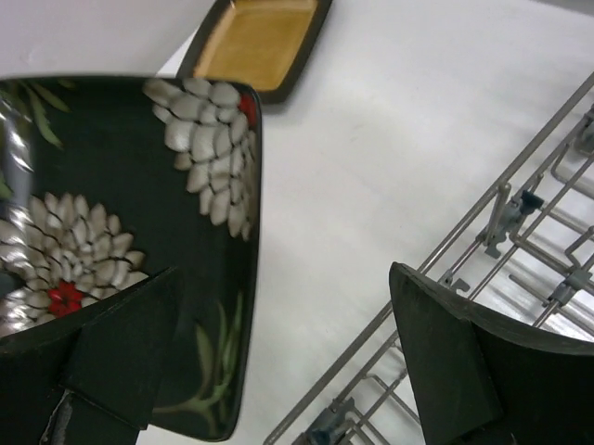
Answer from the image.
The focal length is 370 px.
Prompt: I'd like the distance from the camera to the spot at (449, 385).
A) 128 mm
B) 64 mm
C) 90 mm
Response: C

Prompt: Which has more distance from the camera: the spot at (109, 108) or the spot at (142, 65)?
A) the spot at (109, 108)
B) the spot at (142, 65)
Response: B

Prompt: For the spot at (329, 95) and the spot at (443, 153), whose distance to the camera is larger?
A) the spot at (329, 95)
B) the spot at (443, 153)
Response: A

